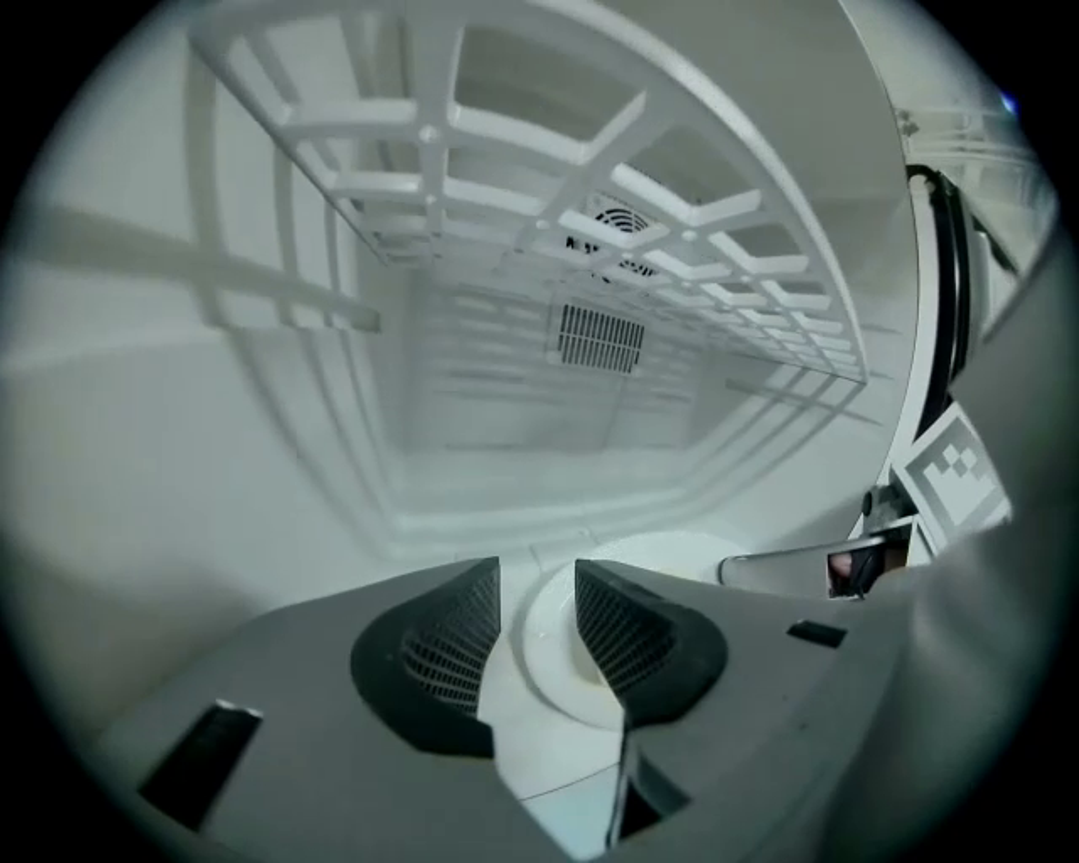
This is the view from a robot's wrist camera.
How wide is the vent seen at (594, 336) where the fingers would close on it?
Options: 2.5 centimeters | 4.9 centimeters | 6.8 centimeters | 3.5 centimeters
4.9 centimeters
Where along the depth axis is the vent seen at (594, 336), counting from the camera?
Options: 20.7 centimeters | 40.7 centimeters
20.7 centimeters
